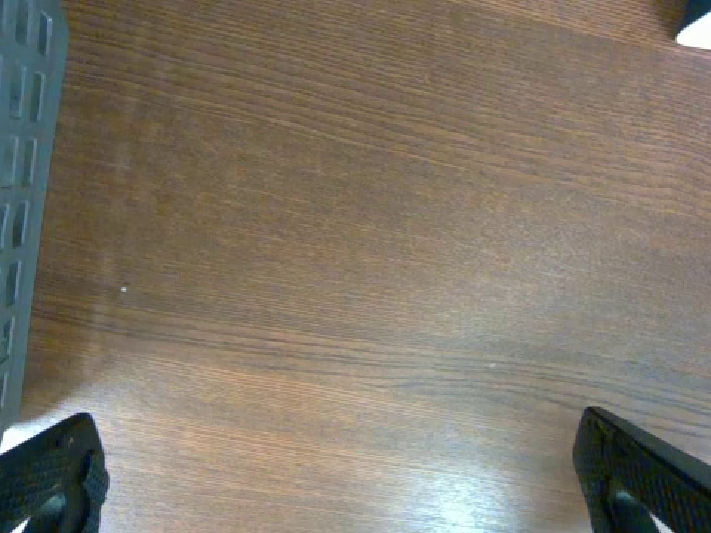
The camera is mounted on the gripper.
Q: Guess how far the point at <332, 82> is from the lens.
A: Approx. 0.325 meters
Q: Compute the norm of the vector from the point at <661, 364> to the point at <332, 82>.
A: Approx. 0.329 meters
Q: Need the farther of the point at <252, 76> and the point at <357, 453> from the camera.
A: The point at <357, 453>
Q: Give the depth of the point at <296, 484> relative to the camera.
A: Approx. 0.374 meters
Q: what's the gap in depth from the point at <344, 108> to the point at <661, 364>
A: Approx. 0.050 meters
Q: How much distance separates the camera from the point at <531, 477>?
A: Approx. 0.387 meters
